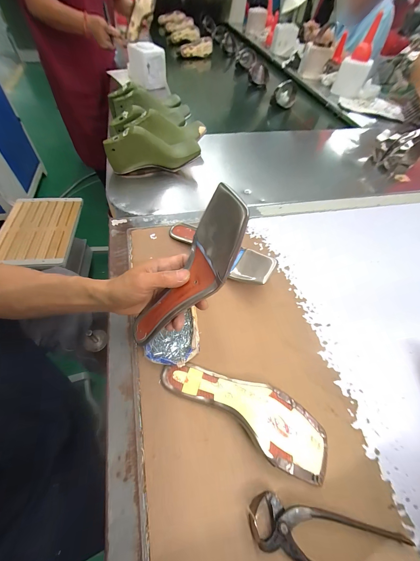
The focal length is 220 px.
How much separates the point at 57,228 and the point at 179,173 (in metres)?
0.61

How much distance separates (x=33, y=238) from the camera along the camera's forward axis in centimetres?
87.9

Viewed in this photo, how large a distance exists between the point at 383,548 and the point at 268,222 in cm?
52.0

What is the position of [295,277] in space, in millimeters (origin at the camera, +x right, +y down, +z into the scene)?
(166, -3, 437)

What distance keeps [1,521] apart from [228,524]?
38.2 cm

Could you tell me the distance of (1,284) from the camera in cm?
29.5

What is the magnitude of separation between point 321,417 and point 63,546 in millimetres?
488

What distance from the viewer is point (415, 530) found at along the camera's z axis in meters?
0.24

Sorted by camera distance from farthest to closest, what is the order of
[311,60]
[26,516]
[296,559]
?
[311,60] > [26,516] > [296,559]

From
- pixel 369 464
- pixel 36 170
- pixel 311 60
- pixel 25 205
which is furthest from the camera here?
pixel 36 170

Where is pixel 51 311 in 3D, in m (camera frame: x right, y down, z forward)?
(-0.228, 0.045, 0.306)

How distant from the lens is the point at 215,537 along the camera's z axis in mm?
219

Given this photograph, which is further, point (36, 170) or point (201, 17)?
point (36, 170)

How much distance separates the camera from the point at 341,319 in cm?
39.1

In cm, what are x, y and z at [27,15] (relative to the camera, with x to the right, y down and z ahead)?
(-73.0, -105.0, 91.4)

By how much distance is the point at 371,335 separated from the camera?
0.38m

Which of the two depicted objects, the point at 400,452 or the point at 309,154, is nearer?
the point at 400,452

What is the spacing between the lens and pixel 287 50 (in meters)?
1.35

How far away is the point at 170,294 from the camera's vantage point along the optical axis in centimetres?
28.5

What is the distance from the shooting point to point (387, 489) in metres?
0.26

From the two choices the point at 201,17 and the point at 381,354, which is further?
the point at 201,17

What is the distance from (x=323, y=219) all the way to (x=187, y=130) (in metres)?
0.46

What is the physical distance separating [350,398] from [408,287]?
354mm
